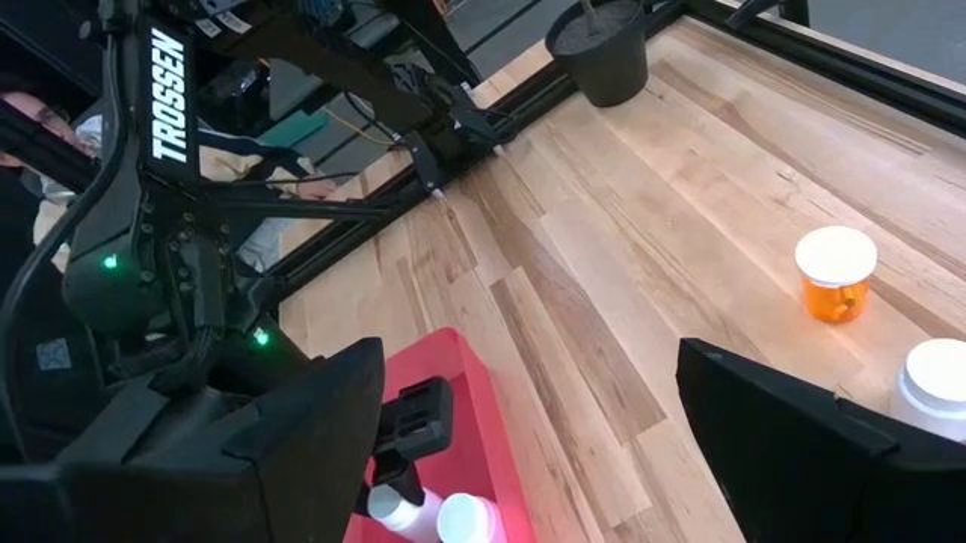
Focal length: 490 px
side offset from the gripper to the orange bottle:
Right by 0.22 metres.
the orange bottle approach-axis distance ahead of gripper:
0.21 metres.
